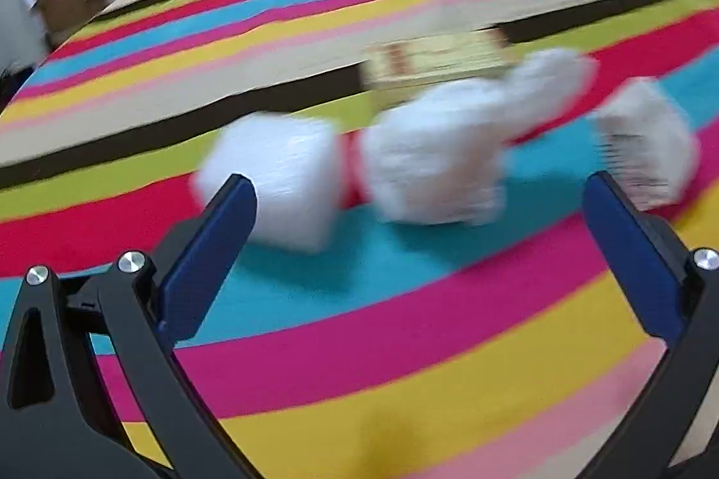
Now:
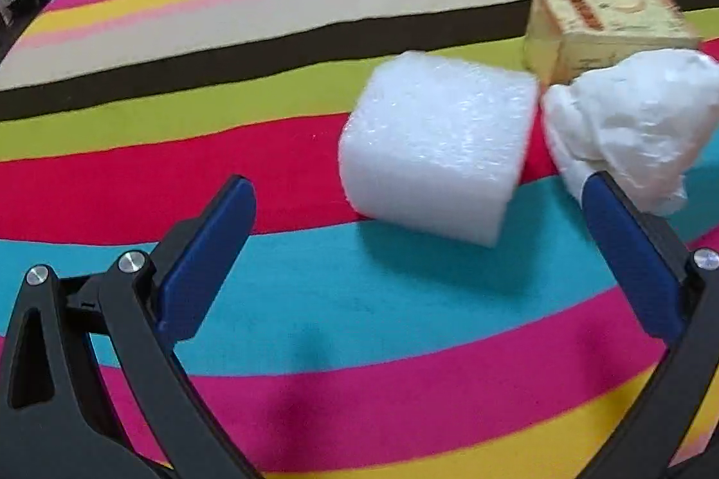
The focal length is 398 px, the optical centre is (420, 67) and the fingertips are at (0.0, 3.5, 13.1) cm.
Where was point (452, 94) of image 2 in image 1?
[273, 142]
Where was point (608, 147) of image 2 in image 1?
[391, 170]
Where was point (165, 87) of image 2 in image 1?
[107, 158]
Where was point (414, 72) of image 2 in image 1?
[254, 129]
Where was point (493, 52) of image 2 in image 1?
[344, 105]
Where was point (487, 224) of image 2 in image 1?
[302, 232]
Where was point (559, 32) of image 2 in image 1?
[372, 83]
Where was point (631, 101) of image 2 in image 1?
[403, 131]
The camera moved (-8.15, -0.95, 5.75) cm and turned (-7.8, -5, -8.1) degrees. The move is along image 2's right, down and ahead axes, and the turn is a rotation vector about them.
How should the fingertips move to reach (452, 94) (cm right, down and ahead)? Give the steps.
In image 1: (273, 142)
Lens distortion: too large to triangulate
Depth by eye ≈ 16.5 cm
Right of the camera = (x − centre x) × depth / focal length = (452 − 420) × 16.5 / 398 = 1.3 cm
Down from the camera = (y − centre y) × depth / focal length = (94 − 67) × 16.5 / 398 = 1.1 cm
Offset = (right, down, depth) − fingertips = (1.3, 1.1, 16.5) − (0.0, 3.5, 13.1) = (1.3, -2.4, 3.4) cm
Between the fingers? no
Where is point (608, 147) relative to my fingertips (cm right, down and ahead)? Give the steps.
In image 1: (391, 170)
Lens distortion: too large to triangulate
Depth by eye ≈ 15.3 cm
Right of the camera ≈ 8.0 cm
Down from the camera ≈ 3.4 cm
Offset = (right, down, depth) − fingertips = (8.0, 3.4, 15.3) − (0.0, 3.5, 13.1) = (8.0, -0.1, 2.2) cm
Between the fingers? no
